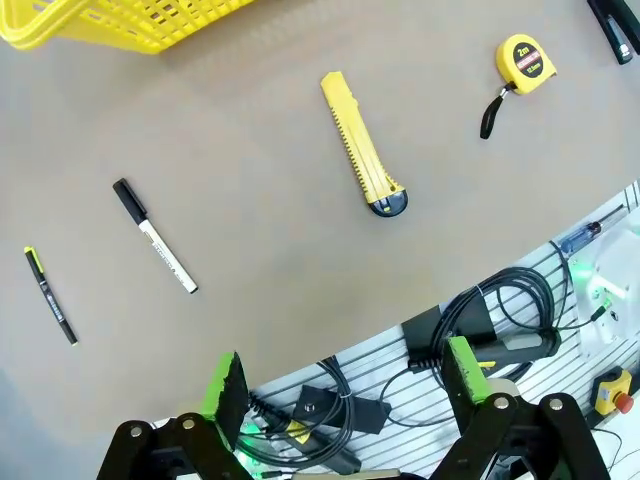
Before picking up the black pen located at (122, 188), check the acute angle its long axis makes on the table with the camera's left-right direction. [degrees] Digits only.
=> 56
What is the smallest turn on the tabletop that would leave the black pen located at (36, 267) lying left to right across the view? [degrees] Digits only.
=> 68
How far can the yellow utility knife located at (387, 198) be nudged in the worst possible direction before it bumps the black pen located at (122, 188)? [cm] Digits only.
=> 18.5
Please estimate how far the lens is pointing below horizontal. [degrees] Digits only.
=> 79
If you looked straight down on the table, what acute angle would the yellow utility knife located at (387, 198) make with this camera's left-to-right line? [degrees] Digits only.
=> 62
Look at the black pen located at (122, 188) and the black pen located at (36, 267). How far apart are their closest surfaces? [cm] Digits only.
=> 14.9
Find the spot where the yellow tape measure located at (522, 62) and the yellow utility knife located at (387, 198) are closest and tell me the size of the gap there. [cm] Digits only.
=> 9.7
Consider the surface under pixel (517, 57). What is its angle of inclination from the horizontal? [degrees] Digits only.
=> 2
